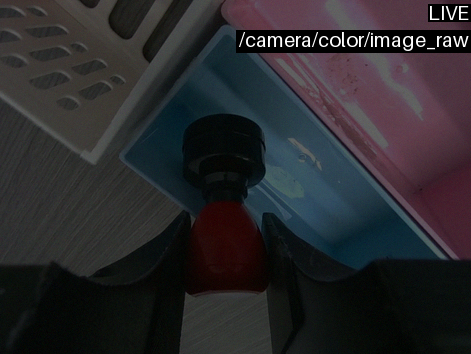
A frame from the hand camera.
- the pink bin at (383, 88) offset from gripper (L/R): 87 mm to the right.
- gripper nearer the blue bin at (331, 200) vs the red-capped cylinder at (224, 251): The red-capped cylinder.
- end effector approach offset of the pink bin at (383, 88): 60 mm.
